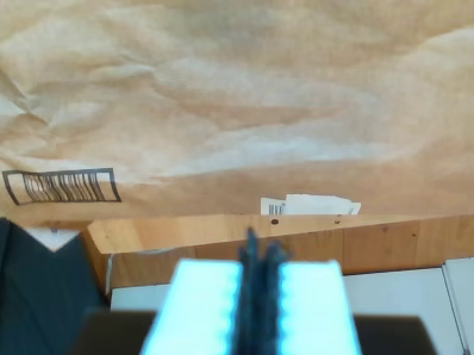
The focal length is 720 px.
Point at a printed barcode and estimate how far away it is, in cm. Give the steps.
Location: (87, 185)
Endpoints: (6, 187), (116, 185)
Size in pixels = √((116 − 6)² + (187 − 185)²) = 110 px
Actual size ≈ 7.4 cm
Depth = focal length × actual size / size in pixels = 720 × 7.4 / 110 = 48.4 cm
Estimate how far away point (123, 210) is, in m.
0.542
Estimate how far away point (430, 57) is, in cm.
48.5
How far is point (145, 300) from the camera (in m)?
2.100
